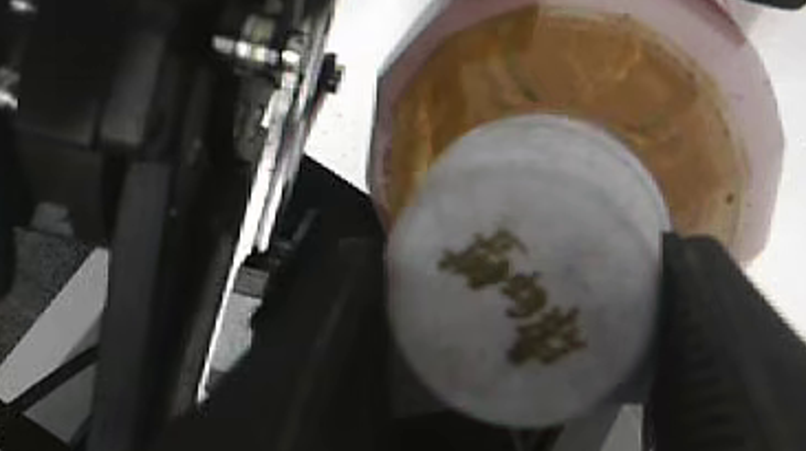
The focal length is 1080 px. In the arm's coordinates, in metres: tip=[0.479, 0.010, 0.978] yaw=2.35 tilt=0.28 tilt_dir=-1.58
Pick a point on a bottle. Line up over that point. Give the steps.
Bottle: at (525, 97)
Spot straight below the gripper: (528, 321)
Offset right in the picture ~ -0.005 m
Offset up in the picture ~ 0.019 m
Picture right, in the arm's axes = (cos(yaw), sin(yaw)) = (cos(2.35), sin(2.35)) = (-0.703, 0.711)
Picture up, in the arm's axes = (-sin(yaw), cos(yaw)) = (-0.711, -0.703)
Move = offset right * picture right + offset up * picture up = -0.005 * (-0.703, 0.711) + 0.019 * (-0.711, -0.703) = (-0.010, -0.017) m
New position = tip + move = (0.479, 0.010) + (-0.010, -0.017) = (0.469, -0.007) m
Distance to move = sqrt((-0.010)**2 + (-0.017)**2) = 0.01972 m
Already lined up (within 0.02 m)? 0.01972 < 0.02, so yes
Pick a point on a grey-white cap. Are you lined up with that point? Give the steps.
Grey-white cap: at (525, 245)
Spot straight below the gripper: (528, 321)
Offset right in the picture ~ 0.002 m
Offset up in the picture ~ 0.012 m
Picture right, in the arm's axes = (cos(yaw), sin(yaw)) = (cos(2.35), sin(2.35)) = (-0.703, 0.711)
Picture up, in the arm's axes = (-sin(yaw), cos(yaw)) = (-0.711, -0.703)
Move = offset right * picture right + offset up * picture up = 0.002 * (-0.703, 0.711) + 0.012 * (-0.711, -0.703) = (-0.010, -0.007) m
New position = tip + move = (0.479, 0.010) + (-0.010, -0.007) = (0.469, 0.003) m
Distance to move = sqrt((-0.010)**2 + (-0.007)**2) = 0.012 m
Lined up (within 0.02 m)? 0.012 < 0.02, so yes
